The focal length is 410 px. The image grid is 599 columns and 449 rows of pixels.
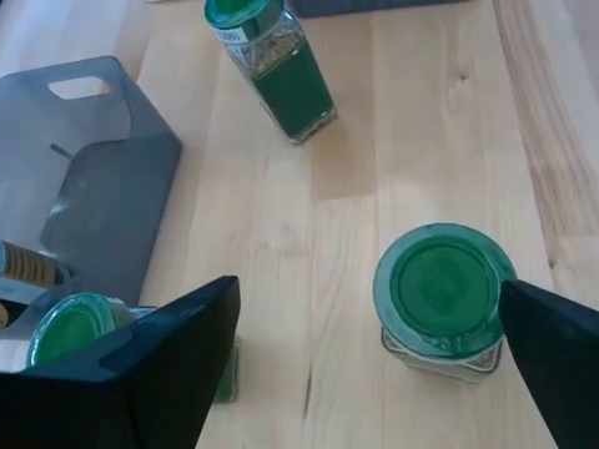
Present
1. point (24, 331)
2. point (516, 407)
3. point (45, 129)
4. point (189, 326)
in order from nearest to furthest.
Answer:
point (189, 326), point (516, 407), point (24, 331), point (45, 129)

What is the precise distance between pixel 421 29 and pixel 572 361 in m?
0.299

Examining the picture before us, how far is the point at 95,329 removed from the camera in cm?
15.9

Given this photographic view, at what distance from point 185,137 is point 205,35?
4.71 inches

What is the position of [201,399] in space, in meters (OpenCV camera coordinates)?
(-0.021, 0.038, 0.088)

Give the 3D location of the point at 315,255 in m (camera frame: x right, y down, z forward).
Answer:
(0.010, 0.020, 0.261)

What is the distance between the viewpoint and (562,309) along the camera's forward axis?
79 mm

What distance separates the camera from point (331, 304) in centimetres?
24.4

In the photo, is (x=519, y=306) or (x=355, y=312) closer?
(x=519, y=306)

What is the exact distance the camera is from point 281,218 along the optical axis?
0.922 feet

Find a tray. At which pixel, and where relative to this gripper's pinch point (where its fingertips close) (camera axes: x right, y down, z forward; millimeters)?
(95,187), offset (-190, -51, 245)

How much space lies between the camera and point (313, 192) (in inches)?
11.06

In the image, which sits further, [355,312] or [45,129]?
[45,129]

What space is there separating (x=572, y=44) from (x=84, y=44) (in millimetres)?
473

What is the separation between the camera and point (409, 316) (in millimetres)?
122

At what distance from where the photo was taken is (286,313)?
0.825 ft

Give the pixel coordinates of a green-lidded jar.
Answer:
(77, 337)

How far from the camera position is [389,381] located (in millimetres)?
215

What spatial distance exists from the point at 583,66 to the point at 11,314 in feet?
1.316
